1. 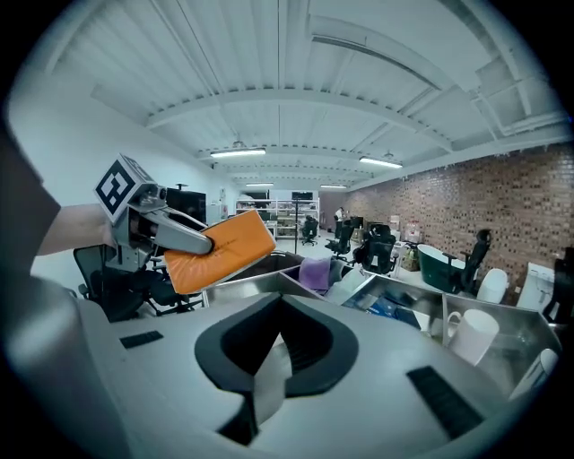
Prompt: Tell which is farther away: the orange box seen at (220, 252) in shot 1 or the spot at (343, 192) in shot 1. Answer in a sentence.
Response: Measured from the camera, the farther of the orange box seen at (220, 252) in shot 1 and the spot at (343, 192) in shot 1 is the spot at (343, 192) in shot 1.

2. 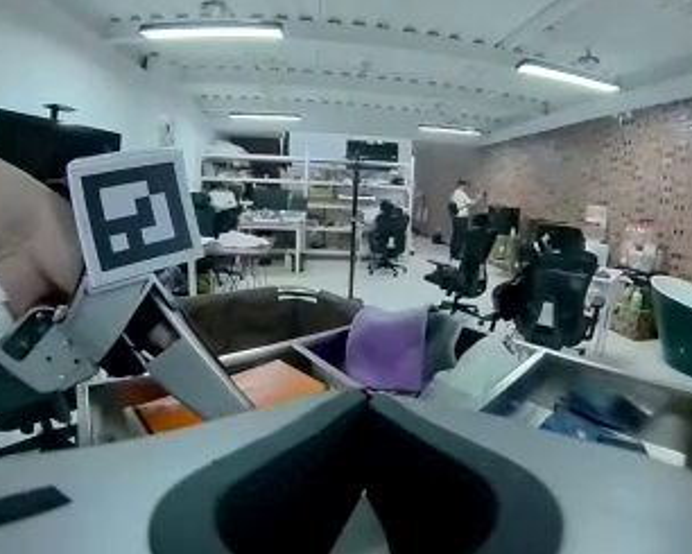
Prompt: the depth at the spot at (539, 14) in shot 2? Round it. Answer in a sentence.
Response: In camera coordinates, the spot at (539, 14) in shot 2 has a depth of 2.0 m.

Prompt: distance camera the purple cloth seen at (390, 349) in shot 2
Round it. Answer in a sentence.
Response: The depth at the purple cloth seen at (390, 349) in shot 2 is 0.4 m.

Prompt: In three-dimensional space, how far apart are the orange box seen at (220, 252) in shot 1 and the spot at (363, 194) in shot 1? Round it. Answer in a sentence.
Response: The distance separating the orange box seen at (220, 252) in shot 1 and the spot at (363, 194) in shot 1 is roughly 5.8 m.

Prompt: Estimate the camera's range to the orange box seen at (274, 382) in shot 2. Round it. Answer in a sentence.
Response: Relative to the camera, the orange box seen at (274, 382) in shot 2 sits at a depth of 0.3 m.

